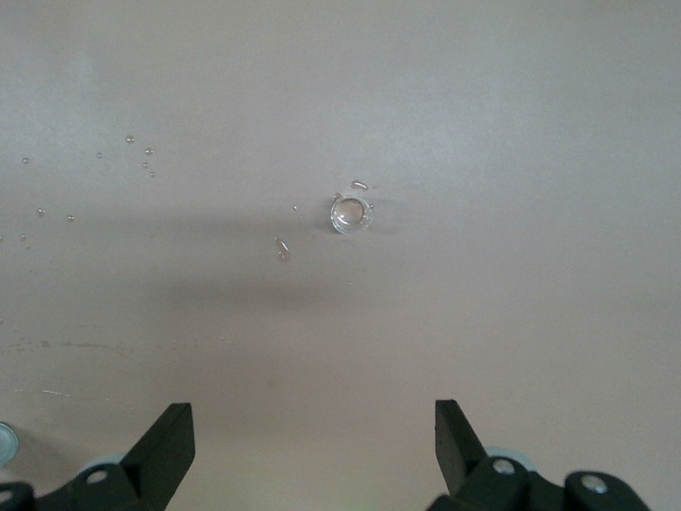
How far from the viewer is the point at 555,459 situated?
0.647 meters

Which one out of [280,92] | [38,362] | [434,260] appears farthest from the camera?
[38,362]

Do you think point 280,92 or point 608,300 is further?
point 608,300

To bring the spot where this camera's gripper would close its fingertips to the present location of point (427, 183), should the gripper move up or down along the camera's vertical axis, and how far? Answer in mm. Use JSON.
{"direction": "up", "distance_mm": 161}

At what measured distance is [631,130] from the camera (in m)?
0.549

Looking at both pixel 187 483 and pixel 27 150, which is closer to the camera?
pixel 27 150

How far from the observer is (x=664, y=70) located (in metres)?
0.534

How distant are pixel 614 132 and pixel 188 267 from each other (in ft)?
2.028

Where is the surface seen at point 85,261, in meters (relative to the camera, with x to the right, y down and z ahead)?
(-0.374, 0.006, 0.594)

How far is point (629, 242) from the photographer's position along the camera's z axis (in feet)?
1.897

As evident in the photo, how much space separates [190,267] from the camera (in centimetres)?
59.3

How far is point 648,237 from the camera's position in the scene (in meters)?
0.577

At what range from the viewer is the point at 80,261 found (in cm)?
59.4

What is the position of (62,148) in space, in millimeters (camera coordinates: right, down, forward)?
(-388, -150, 564)

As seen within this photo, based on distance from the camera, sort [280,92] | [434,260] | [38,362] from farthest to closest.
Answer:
1. [38,362]
2. [434,260]
3. [280,92]

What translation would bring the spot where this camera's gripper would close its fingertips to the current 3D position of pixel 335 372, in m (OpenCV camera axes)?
(0.000, 0.114, 0.458)

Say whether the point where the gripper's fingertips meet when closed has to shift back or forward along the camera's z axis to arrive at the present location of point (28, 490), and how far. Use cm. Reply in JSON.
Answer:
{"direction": "back", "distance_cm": 6.3}

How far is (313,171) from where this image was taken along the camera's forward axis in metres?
0.566

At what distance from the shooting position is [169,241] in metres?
0.586

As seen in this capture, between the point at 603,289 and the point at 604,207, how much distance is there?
0.119 meters

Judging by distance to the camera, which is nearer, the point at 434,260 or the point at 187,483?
the point at 434,260

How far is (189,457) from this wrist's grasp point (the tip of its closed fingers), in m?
0.052

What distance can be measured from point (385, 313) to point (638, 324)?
14.74 inches

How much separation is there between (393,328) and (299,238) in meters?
0.190

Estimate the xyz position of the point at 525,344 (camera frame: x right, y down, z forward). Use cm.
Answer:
(27.1, 13.0, 61.0)

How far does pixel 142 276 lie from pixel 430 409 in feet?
1.561

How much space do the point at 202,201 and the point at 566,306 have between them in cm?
54.4
